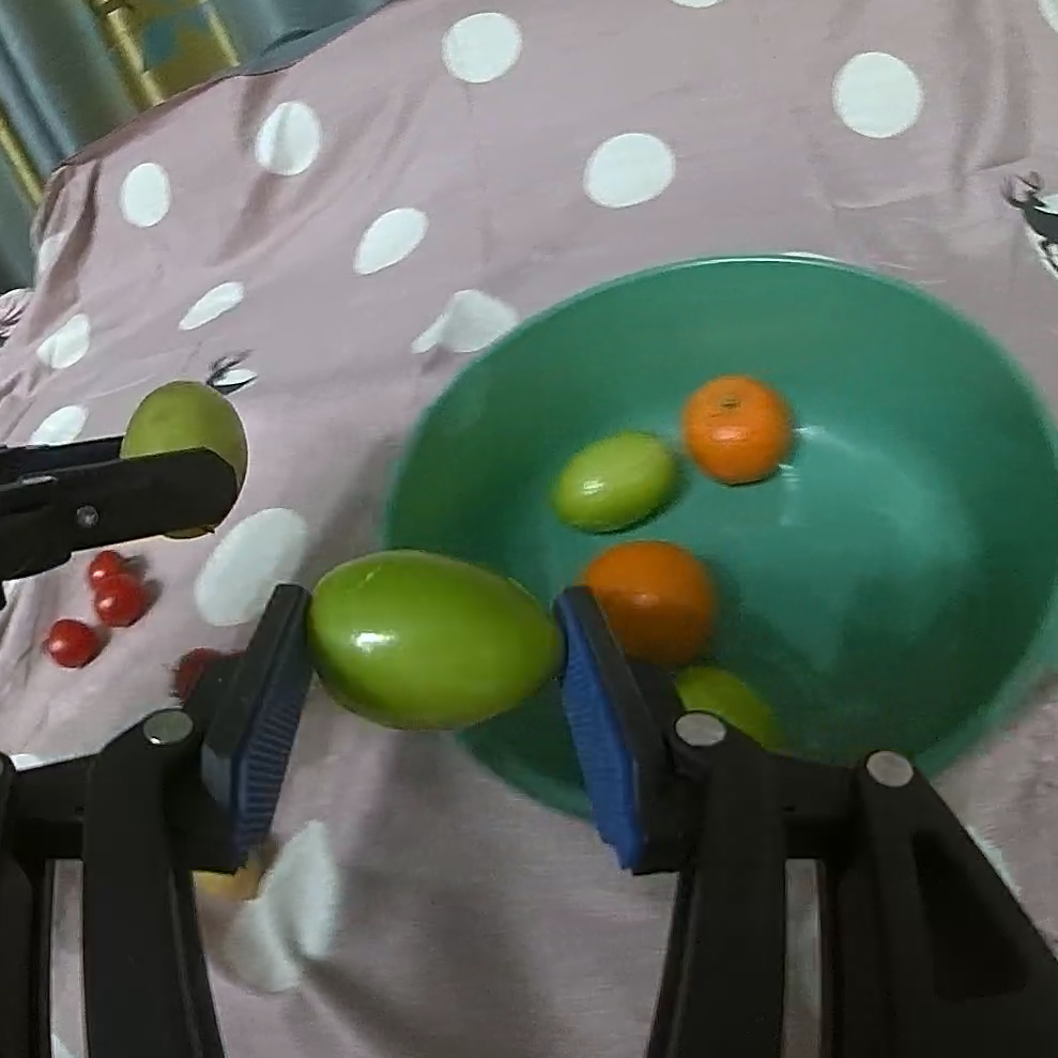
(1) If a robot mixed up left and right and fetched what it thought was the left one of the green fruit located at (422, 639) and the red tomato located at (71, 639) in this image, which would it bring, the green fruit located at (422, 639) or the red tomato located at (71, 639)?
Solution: the green fruit
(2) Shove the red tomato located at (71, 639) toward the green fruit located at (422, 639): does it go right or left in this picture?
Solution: right
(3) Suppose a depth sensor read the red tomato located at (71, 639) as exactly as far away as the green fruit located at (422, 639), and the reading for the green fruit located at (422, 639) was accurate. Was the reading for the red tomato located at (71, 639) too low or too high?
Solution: too low
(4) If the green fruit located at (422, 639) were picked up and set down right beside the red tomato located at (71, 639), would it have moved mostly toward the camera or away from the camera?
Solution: away from the camera
